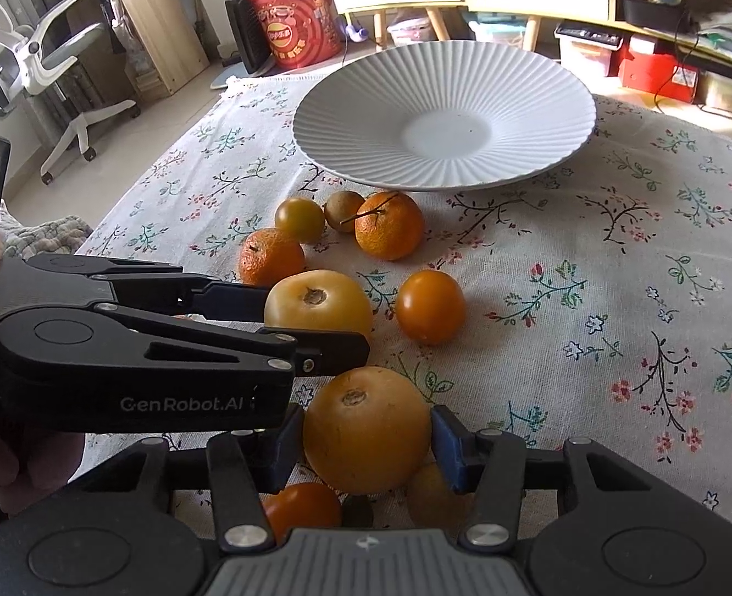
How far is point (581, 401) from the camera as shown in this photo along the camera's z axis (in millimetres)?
148

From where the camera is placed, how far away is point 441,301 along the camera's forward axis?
172 mm

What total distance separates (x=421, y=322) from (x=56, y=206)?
5.242 feet

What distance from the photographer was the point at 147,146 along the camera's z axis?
1.191 metres

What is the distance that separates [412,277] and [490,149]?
124 millimetres

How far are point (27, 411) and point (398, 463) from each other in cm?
10.3

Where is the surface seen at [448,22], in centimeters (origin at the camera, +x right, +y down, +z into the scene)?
(23.6, -79.4, 96.8)

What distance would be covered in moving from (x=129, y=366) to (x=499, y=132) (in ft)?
0.866

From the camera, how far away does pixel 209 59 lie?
1.566 m

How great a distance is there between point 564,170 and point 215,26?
1.802 metres

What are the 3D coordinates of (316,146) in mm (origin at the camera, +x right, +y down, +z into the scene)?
(-31, -96, 244)

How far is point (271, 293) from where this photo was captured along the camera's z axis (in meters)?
0.183

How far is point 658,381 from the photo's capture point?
0.145 m

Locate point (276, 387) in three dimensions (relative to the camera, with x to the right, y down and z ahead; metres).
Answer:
(-0.024, 0.023, 0.105)

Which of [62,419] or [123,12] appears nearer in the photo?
[62,419]

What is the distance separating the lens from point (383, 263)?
221 millimetres

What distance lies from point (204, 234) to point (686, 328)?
0.968 ft

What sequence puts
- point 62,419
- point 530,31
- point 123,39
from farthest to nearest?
point 123,39, point 530,31, point 62,419

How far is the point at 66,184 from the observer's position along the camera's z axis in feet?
4.165

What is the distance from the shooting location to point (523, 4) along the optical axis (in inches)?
30.48

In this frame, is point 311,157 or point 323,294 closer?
point 323,294

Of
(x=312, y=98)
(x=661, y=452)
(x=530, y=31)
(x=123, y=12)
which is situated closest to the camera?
(x=661, y=452)

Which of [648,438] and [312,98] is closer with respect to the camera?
[648,438]
